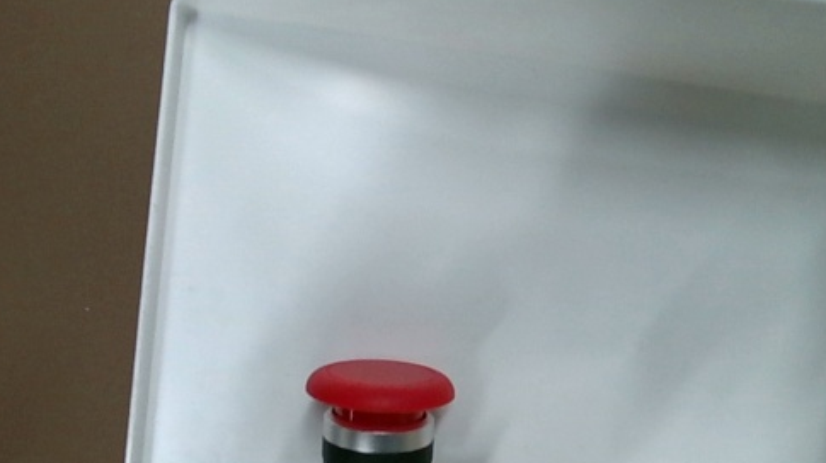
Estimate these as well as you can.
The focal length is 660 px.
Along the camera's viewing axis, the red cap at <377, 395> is 16.3 cm out.
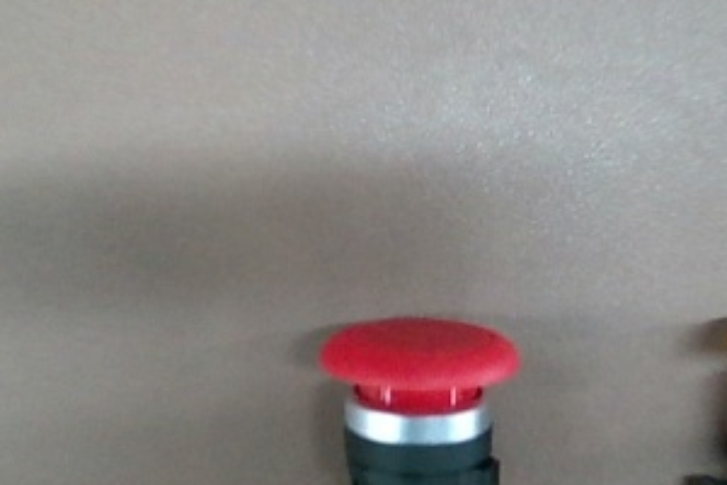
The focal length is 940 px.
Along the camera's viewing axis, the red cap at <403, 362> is 17.7 cm out.
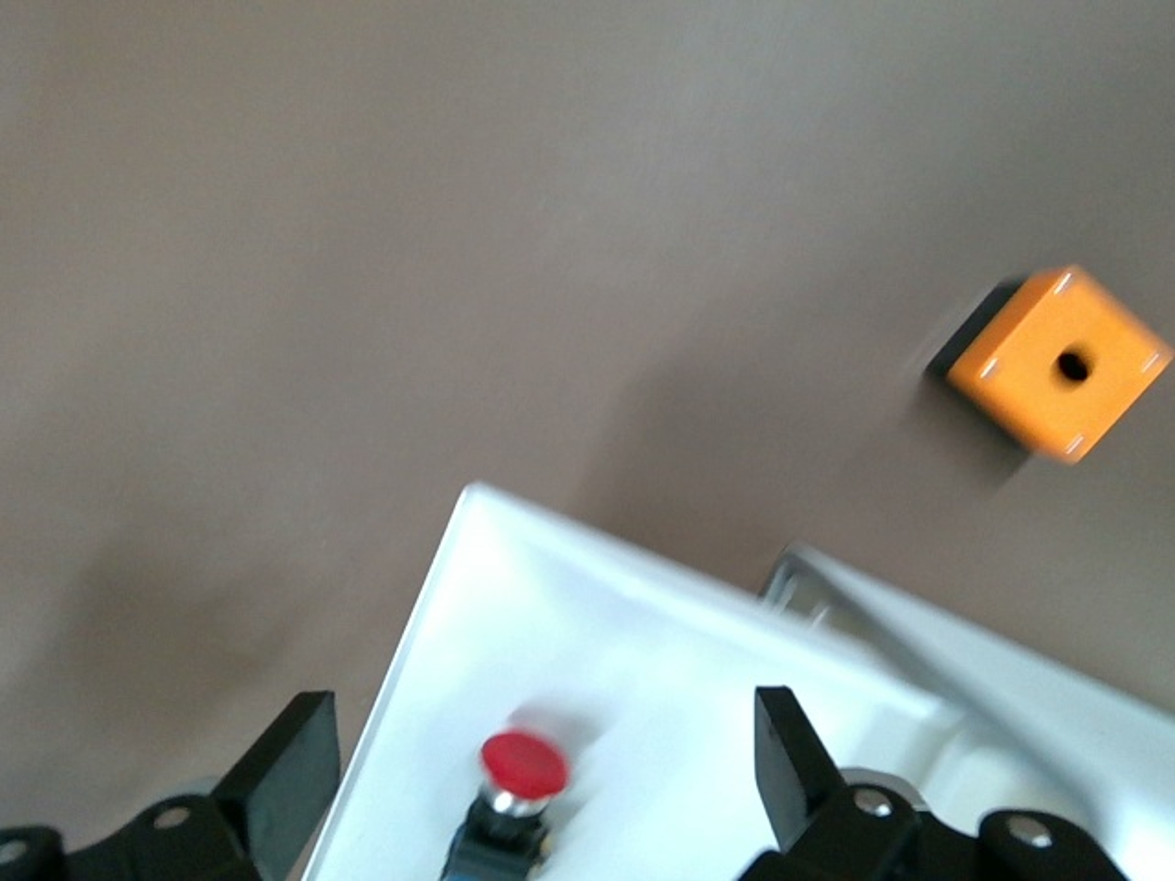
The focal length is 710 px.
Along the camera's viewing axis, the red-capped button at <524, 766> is 28.8 cm out.
